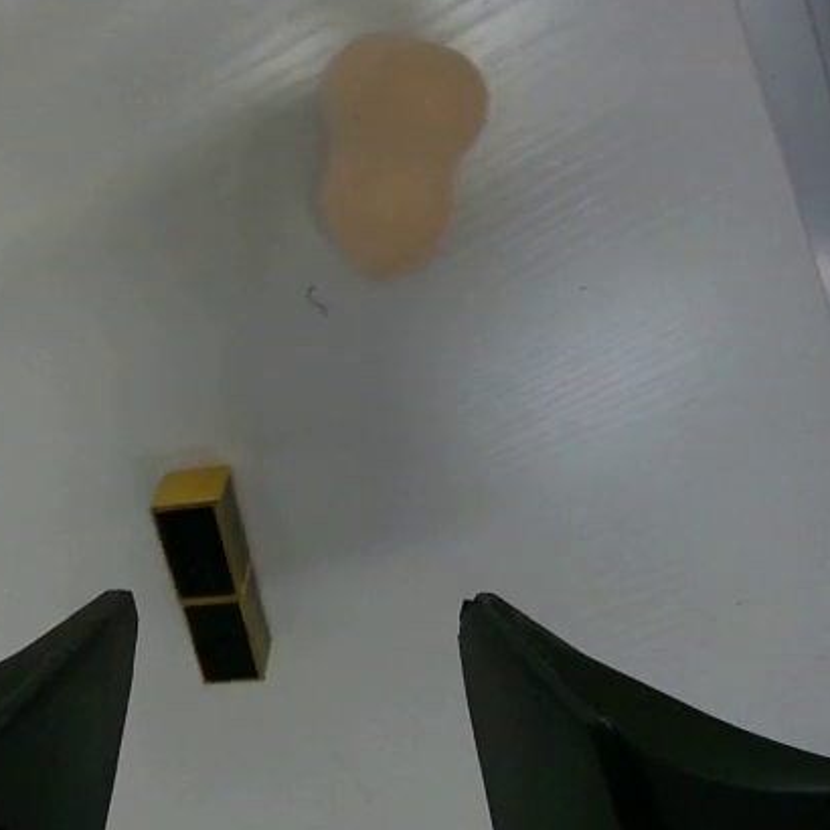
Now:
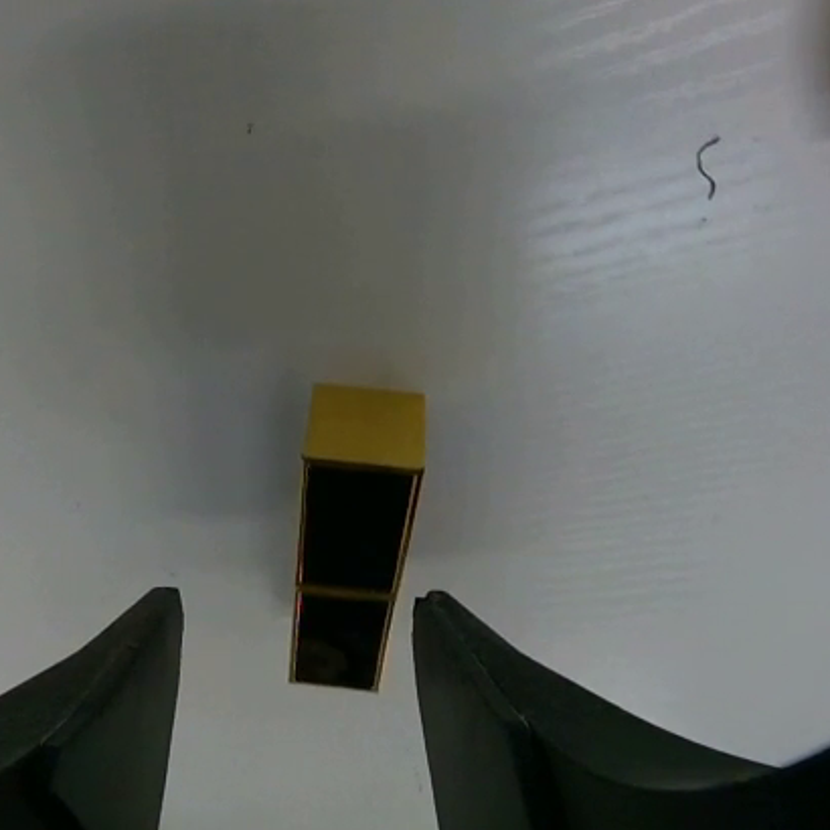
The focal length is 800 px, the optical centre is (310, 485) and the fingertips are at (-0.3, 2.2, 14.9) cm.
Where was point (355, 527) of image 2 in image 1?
[196, 549]
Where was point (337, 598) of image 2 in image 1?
[205, 605]
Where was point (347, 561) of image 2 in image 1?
[201, 576]
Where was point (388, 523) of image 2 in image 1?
[214, 542]
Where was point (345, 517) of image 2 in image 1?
[188, 544]
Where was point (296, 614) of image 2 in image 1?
[187, 625]
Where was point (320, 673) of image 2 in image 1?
[223, 670]
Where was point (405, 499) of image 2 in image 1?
[216, 522]
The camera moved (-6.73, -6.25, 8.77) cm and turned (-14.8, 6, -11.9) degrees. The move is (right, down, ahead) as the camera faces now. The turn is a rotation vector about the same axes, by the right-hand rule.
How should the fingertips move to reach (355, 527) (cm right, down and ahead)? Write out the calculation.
In image 1: (196, 549)
Lens distortion: small
Corrected for the turn = (196, 549) rotated by (14.8, -6, 11.9) degrees = (117, 306)
Parallax in x = 117 - 355 = -238 px
Pixels from centre = 117 - 310 = -193 px
Depth = (focal length · move right - pixels from centre · move ahead) / parallax = (800 · (-6.73) - (-193) · 8.77) / (-238) = (-5384 - (-1692.61)) / (-238) = -3691.39 / (-238) = 15.5 cm
Right of the camera = (x - centre x) · depth / focal length = (355 - 310) · 15.5 / 800 = 0.9 cm
Down from the camera = (y - centre y) · depth / focal length = (527 - 485) · 15.5 / 800 = 0.8 cm
Offset = (right, down, depth) - fingertips = (0.9, 0.8, 15.5) - (-0.3, 2.2, 14.9) = (1.2, -1.4, 0.6) cm
If I closed now, would that point be between the fingertips? maybe
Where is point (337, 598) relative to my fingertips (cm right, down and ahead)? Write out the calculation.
In image 1: (205, 605)
Lens distortion: small
Corrected for the turn = (205, 605) rotated by (14.8, -6, 11.9) degrees = (117, 365)
Parallax in y = 365 - 598 = -233 px
Pixels from centre = 365 - 485 = -120 px
Depth = (focal length · move down - pixels from centre · move ahead) / parallax = (800 · (-6.25) - (-120) · 8.77) / (-233) = (-5000 - (-1052.4)) / (-233) = -3947.6 / (-233) = 16.9 cm
Right of the camera = (x - centre x) · depth / focal length = (337 - 310) · 16.9 / 800 = 0.6 cm
Down from the camera = (y - centre y) · depth / focal length = (598 - 485) · 16.9 / 800 = 2.4 cm
Offset = (right, down, depth) - fingertips = (0.6, 2.4, 16.9) - (-0.3, 2.2, 14.9) = (0.9, 0.2, 2.0) cm
If I closed now, would that point be between the fingertips? maybe
